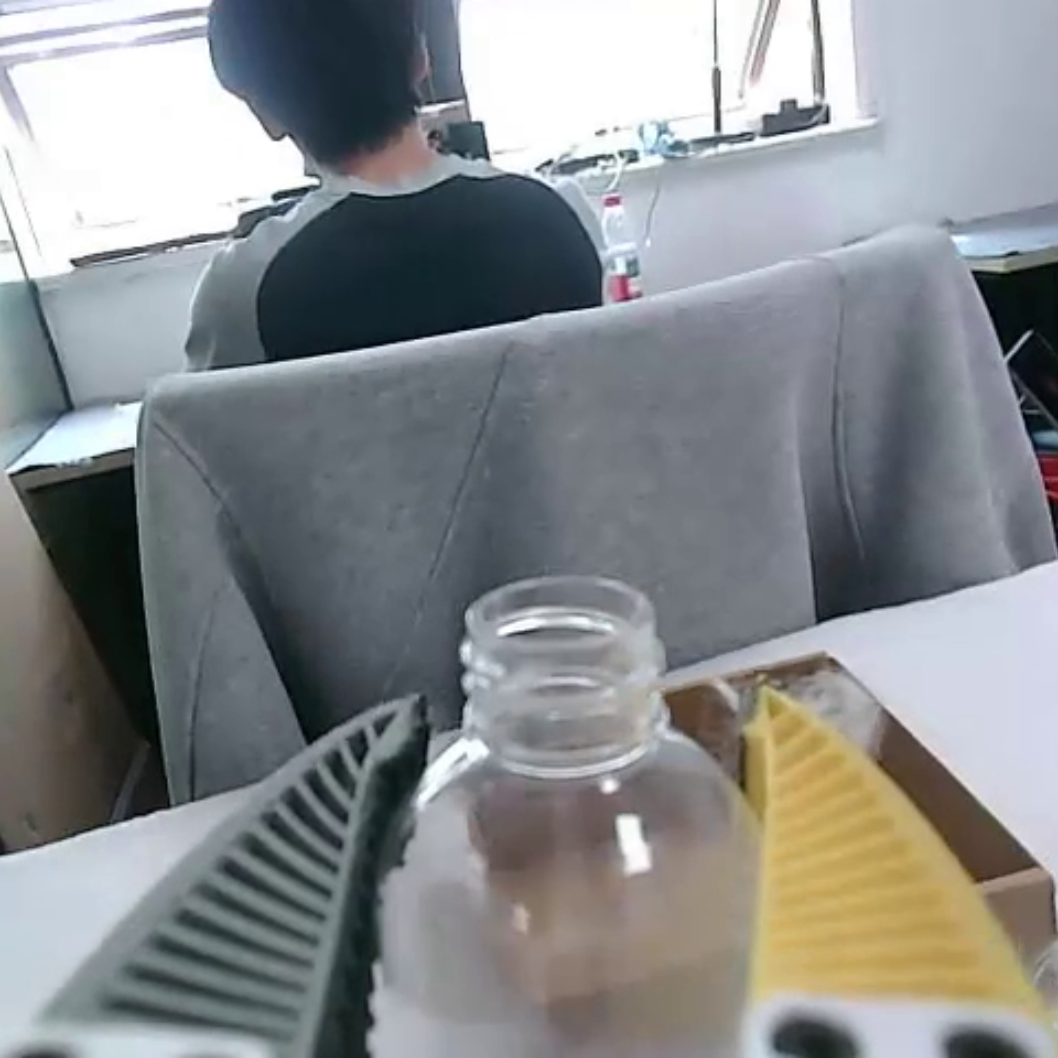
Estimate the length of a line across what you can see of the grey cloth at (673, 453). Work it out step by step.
Physical size: about 49.6 cm
Edges: (149, 597), (1001, 364)
Size in the image = sqrt((1001 - 149)^2 + (597 - 364)^2) = 883 px
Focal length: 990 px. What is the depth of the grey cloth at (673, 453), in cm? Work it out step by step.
Distance from the camera = focal length * physical size / size in the image = 990 * 49.6 / 883 = 55.6 cm
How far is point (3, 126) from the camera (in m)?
2.535
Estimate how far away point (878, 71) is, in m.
2.776
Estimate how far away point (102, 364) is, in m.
2.498
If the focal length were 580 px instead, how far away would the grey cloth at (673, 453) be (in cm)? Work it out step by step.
Distance from the camera = focal length * physical size / size in the image = 580 * 49.6 / 883 = 32.6 cm
